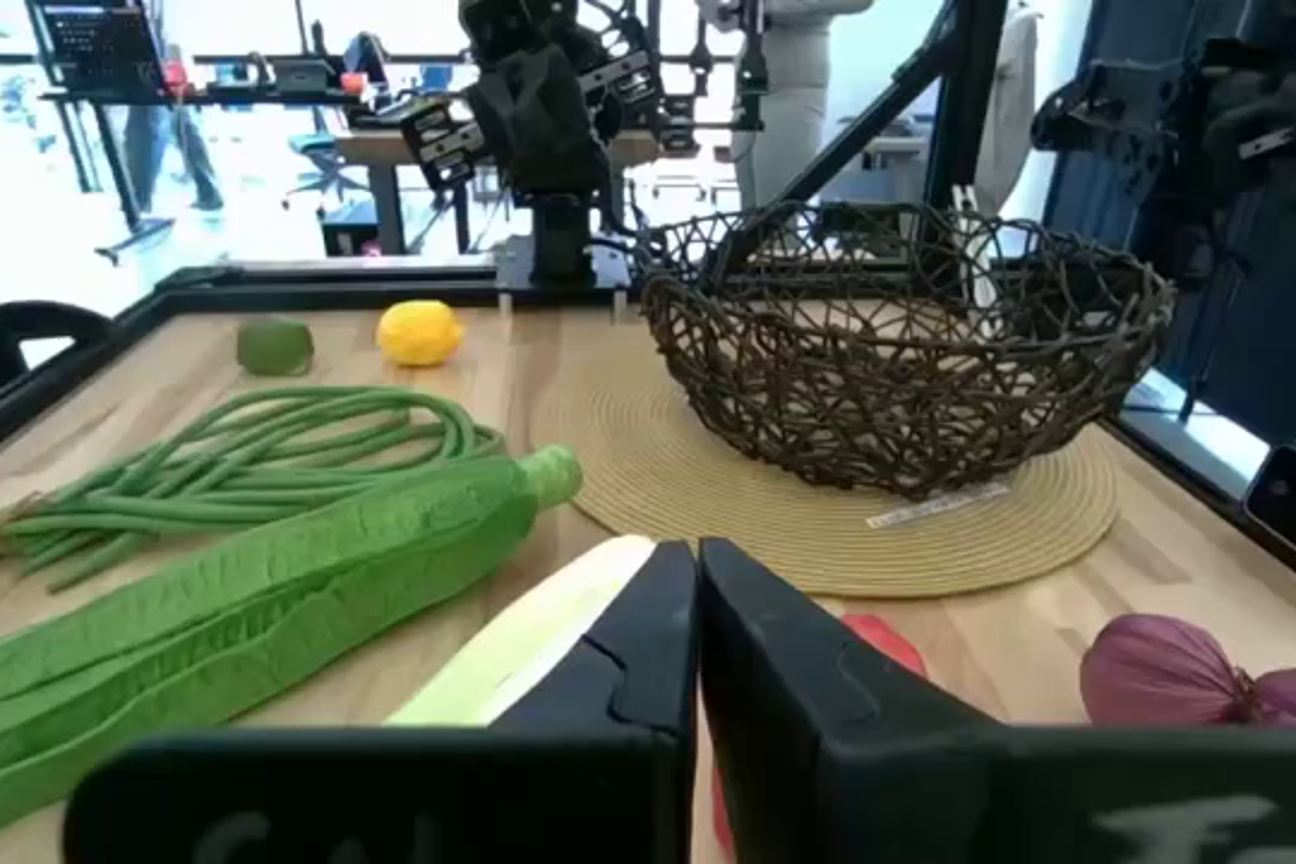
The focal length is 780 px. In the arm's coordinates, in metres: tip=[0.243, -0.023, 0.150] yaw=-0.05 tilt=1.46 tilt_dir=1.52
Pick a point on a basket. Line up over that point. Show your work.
Basket: at (822, 380)
Spot straight below the gripper: below the picture
Error right in the picture ≈ 0.095 m
Error up in the picture ≈ 0.282 m
Picture right, in the arm's axes = (cos(yaw), sin(yaw)) = (cos(-0.05), sin(-0.05)) = (0.999, -0.050)
Picture up, in the arm's axes = (-sin(yaw), cos(yaw)) = (0.050, 0.999)
Move = error right × picture right + error up × picture up = 0.095 × (0.999, -0.050) + 0.282 × (0.050, 0.999) = (0.109, 0.277) m
Target = tip + move = (0.243, -0.023) + (0.109, 0.277) = (0.352, 0.254) m
Distance to move = √(0.109² + 0.277²) = 0.298 m
Lined up before the move (within 0.02 m)? 0.298 ≥ 0.02, so no
